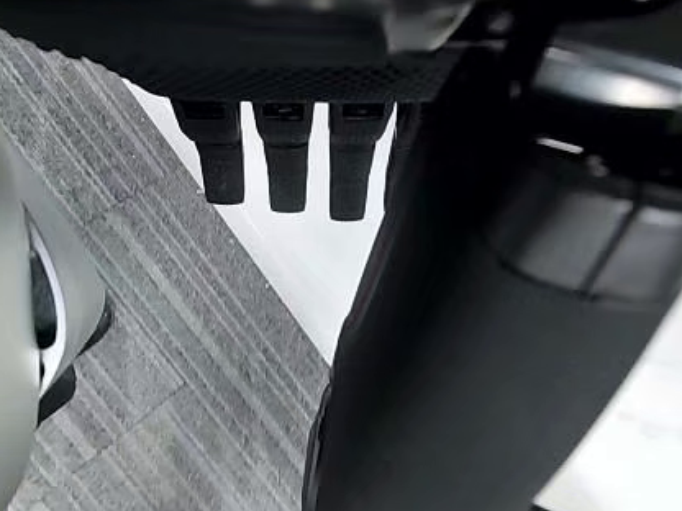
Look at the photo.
Question: Is point x=397, y=28 set back farther from the camera than point x=372, y=89?
A. Yes
B. No
Answer: B. No

Question: Based on this photo, what's the distance between point x=372, y=89 and point x=227, y=282?
A. 93 cm
B. 55 cm
Answer: B. 55 cm

Question: Camera distance of point x=227, y=282?
A. 111 cm
B. 60 cm
Answer: B. 60 cm

Question: Need the farther of point x=630, y=22 and point x=238, y=282 from the camera.
A. point x=630, y=22
B. point x=238, y=282
Answer: B. point x=238, y=282

Question: Give the depth of point x=174, y=172 relative to the camera.
A. 30 cm
B. 59 cm
Answer: B. 59 cm

Question: What's the camera depth reading for point x=63, y=421?
A. 443 cm
B. 217 cm
C. 106 cm
D. 52 cm
Answer: D. 52 cm

Question: how far is point x=238, y=282 from point x=174, y=172 in real life
A. 24 cm
B. 16 cm
Answer: B. 16 cm

Question: Length of the straight line joining point x=630, y=22 and point x=397, y=28 in centimeters? Roughly is fine.
Answer: 2 cm

